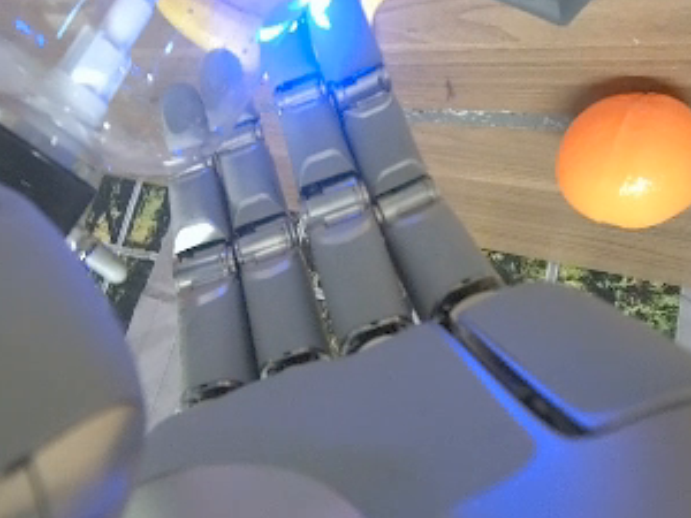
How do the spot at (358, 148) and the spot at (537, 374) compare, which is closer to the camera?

the spot at (537, 374)

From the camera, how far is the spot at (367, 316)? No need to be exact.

11 cm

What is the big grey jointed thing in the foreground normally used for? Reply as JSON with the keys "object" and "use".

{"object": "robotic hand", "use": "grasping and handling objects"}

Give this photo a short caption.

Grey robotic hand above a wooden surface

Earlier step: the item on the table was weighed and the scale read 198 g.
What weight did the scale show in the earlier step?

The scale showed 198 g.

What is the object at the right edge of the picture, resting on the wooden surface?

It is a round orange fruit.

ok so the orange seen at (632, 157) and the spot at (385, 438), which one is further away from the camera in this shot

the orange seen at (632, 157)

